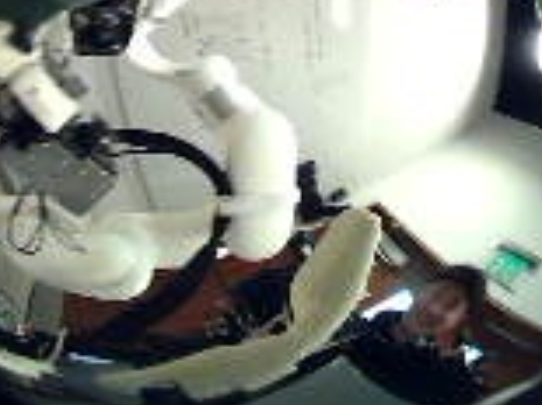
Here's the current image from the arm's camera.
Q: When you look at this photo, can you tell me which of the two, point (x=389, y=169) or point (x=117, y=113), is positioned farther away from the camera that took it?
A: point (x=389, y=169)
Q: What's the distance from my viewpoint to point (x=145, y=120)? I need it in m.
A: 1.20
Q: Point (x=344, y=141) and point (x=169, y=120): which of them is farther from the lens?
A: point (x=344, y=141)
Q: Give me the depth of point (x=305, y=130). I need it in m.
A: 1.38
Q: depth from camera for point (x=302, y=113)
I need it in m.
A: 1.30
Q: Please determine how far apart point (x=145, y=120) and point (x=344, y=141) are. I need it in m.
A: 1.03
